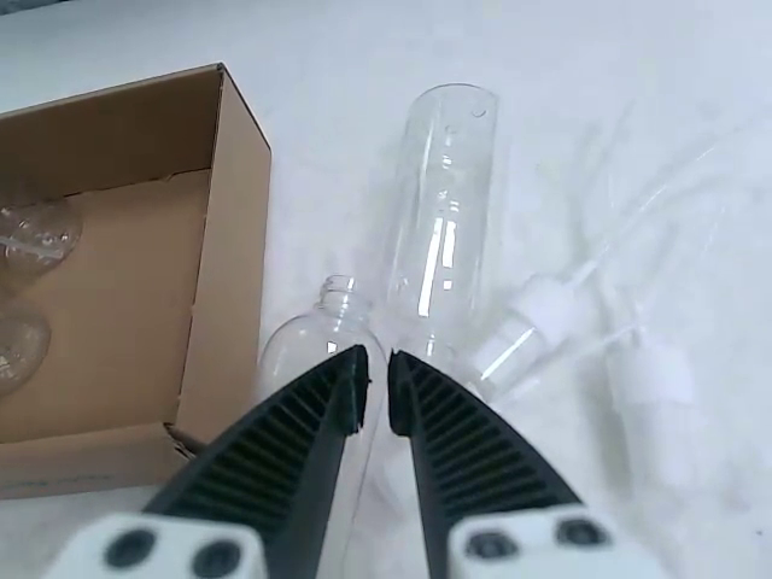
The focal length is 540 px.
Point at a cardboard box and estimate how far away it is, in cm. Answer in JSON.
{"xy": [159, 159], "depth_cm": 25.6}
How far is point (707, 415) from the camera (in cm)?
17.6
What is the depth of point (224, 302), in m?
0.19
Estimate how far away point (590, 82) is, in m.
0.26
